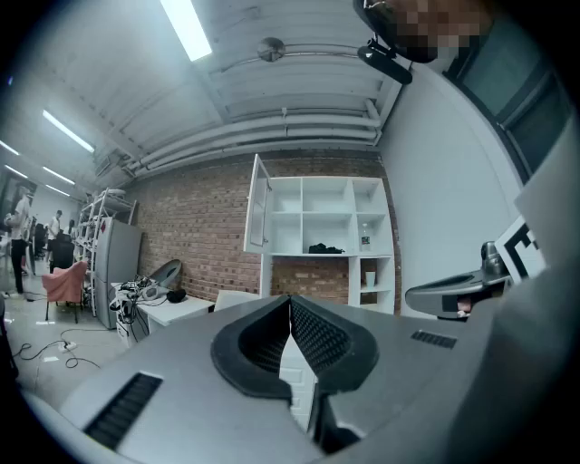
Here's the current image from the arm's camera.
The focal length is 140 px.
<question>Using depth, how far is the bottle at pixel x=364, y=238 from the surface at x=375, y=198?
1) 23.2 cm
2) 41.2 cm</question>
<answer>2)</answer>
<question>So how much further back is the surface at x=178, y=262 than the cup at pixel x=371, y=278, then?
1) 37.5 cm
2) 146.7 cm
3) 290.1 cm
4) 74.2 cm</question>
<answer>1)</answer>
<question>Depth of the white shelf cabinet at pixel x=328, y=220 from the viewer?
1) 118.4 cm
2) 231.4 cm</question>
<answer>1)</answer>
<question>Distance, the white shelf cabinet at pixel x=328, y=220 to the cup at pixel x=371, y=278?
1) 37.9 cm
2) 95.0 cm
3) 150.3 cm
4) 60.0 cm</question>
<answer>4)</answer>
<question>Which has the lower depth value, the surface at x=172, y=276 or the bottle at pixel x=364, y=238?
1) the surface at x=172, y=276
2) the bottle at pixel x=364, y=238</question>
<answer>2)</answer>
